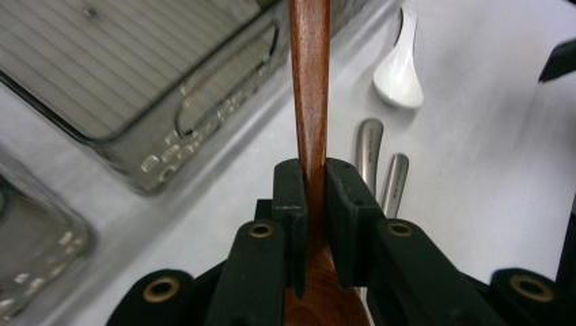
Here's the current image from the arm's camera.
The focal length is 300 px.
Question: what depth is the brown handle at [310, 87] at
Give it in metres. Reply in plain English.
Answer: The brown handle at [310, 87] is at a depth of 0.092 metres.

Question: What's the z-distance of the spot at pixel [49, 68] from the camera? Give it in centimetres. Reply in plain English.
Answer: The spot at pixel [49, 68] lies at roughly 19.2 centimetres from the camera.

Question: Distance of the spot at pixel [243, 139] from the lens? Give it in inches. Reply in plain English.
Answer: Along the camera's viewing axis, the spot at pixel [243, 139] is 8.0 inches out.

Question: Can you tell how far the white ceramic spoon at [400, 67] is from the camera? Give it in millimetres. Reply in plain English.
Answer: The distance between the lens and the white ceramic spoon at [400, 67] is 245 millimetres.

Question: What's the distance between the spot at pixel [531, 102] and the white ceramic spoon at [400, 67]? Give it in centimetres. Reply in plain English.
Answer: The white ceramic spoon at [400, 67] lies at a distance from the spot at pixel [531, 102] of about 14.5 centimetres.

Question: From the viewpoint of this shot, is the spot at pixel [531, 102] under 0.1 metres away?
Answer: No

